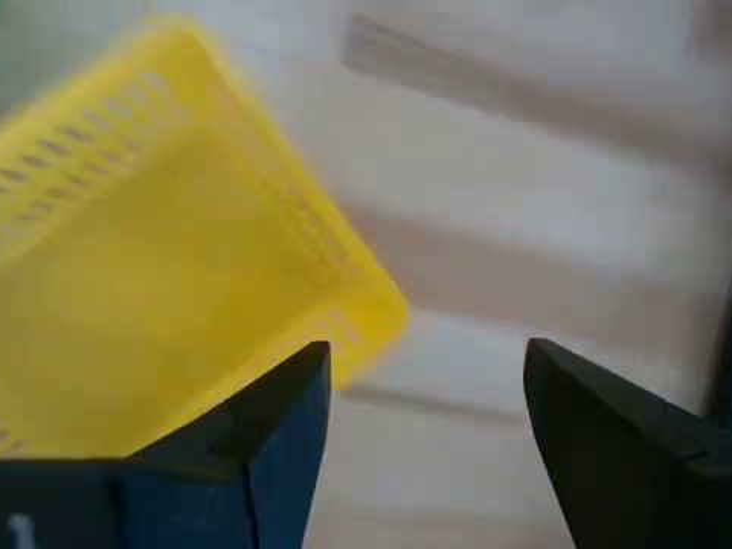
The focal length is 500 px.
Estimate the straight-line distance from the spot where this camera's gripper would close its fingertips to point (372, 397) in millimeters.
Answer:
116

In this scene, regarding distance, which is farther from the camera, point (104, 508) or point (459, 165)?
point (459, 165)

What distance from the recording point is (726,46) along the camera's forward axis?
237 mm

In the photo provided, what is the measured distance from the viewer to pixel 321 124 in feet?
0.680

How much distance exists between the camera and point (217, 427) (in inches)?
2.59

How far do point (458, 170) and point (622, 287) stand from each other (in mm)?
100

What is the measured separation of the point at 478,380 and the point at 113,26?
0.210m

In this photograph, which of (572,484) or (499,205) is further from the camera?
(499,205)

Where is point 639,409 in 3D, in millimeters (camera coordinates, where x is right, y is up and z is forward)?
(40, -19, 70)

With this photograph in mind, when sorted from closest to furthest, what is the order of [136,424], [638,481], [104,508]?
[104,508], [638,481], [136,424]

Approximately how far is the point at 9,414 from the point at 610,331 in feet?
0.853

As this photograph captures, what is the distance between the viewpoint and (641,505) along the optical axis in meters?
0.065

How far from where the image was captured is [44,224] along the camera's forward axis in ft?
0.620

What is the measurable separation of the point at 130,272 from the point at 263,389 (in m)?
0.141

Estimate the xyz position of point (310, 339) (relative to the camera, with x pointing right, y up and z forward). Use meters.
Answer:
(-0.023, -0.027, 0.207)

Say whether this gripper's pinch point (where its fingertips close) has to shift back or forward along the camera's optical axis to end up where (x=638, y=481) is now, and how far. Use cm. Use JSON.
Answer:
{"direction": "back", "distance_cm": 4.3}

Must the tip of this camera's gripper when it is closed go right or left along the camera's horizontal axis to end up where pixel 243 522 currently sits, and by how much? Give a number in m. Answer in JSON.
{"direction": "left", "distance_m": 0.028}

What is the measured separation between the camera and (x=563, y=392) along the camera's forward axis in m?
0.085

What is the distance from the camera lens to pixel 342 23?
0.206 metres

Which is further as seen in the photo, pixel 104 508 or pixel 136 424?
pixel 136 424

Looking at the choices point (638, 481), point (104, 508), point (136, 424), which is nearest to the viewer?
point (104, 508)

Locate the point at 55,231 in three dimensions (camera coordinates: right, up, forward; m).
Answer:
(-0.118, 0.017, 0.192)

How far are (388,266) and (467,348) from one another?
0.174ft

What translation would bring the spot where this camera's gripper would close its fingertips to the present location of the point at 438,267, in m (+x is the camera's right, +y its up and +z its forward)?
(0.018, 0.022, 0.111)

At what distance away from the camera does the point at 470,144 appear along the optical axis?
0.218 meters

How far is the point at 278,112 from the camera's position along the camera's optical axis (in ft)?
0.669

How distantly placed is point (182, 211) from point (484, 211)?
5.03 inches
